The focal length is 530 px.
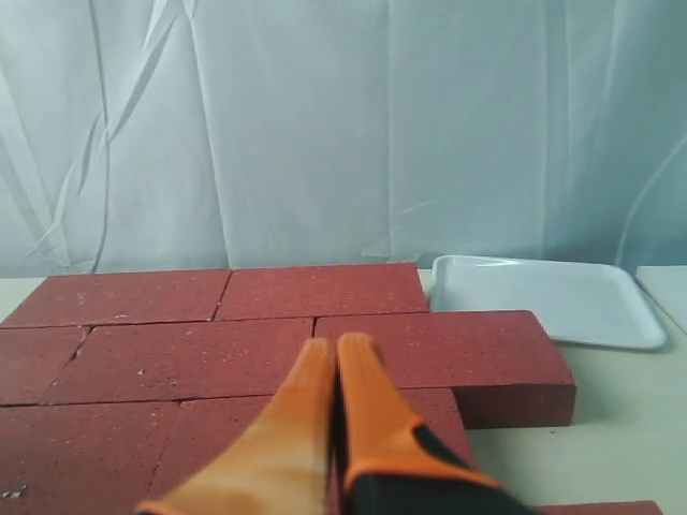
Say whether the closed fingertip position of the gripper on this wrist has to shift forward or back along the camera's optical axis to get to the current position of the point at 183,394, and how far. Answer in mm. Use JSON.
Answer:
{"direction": "forward", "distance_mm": 356}

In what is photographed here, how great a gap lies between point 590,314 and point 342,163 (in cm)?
37.2

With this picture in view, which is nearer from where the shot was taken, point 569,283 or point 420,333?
point 420,333

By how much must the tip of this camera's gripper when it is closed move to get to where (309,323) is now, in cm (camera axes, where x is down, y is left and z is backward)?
(6.4, 3.4, -44.9)

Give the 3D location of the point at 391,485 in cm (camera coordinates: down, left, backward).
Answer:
(3.0, -0.6, -6.5)

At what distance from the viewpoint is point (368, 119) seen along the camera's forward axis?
2.336 feet

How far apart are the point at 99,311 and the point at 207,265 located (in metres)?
0.216

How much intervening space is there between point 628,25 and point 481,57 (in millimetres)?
182

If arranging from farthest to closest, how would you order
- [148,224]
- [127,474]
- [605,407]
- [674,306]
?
[148,224]
[674,306]
[605,407]
[127,474]

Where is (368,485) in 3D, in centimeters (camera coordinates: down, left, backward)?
(3.1, -0.3, -6.5)

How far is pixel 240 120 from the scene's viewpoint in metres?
0.716

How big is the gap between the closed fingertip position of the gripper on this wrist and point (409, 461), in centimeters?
5.0

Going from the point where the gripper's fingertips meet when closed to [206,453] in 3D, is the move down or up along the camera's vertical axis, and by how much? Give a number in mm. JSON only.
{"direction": "down", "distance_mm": 138}

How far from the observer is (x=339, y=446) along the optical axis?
10.0 centimetres

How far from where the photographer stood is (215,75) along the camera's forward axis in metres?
0.692

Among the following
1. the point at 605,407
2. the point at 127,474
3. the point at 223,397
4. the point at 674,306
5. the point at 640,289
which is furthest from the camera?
the point at 640,289

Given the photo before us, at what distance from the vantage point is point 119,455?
417mm

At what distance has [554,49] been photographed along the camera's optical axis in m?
0.675

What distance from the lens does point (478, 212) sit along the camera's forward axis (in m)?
0.767

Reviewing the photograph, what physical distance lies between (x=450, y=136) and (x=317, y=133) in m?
0.181

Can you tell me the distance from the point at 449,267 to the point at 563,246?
0.175 metres

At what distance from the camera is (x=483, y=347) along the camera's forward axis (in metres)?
0.522

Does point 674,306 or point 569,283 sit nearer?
point 674,306

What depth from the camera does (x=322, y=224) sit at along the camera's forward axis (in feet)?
2.552

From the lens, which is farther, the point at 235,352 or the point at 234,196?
the point at 234,196

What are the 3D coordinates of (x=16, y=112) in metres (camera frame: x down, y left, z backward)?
(-0.166, 0.440, -0.722)

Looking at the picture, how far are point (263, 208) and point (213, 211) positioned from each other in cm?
7.4
